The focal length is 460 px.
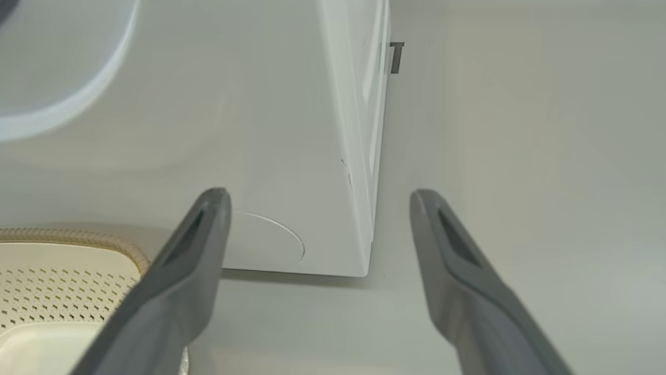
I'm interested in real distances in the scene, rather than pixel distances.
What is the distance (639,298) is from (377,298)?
0.240 meters

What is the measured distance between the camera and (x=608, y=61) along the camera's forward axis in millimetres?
660

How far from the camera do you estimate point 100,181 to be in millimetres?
372

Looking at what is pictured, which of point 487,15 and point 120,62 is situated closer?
point 120,62

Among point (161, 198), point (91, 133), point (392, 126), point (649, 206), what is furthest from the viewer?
point (392, 126)

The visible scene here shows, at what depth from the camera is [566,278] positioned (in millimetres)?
462

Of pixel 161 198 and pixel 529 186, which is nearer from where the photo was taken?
pixel 161 198

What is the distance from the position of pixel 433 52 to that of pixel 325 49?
503 millimetres

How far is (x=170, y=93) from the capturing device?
29.1 cm

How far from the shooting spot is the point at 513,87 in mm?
649

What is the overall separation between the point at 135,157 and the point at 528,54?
577 millimetres

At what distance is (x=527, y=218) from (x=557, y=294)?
0.090 m

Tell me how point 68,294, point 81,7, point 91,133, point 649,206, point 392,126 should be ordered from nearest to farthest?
point 81,7 < point 91,133 < point 68,294 < point 649,206 < point 392,126

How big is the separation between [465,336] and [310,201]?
284 mm

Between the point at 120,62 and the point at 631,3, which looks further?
the point at 631,3

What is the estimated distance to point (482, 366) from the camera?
2.98 inches

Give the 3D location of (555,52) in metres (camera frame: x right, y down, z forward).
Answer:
(0.318, -0.196, 0.687)

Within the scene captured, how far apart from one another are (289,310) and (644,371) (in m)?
0.316

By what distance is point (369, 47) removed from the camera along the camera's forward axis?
429 millimetres

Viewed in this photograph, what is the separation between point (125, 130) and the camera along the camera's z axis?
1.055 feet

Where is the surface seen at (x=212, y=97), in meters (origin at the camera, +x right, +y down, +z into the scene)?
(-0.077, -0.058, 0.290)

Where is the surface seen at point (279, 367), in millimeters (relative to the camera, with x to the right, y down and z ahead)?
(-51, 169, 432)

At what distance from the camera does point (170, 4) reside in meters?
0.243
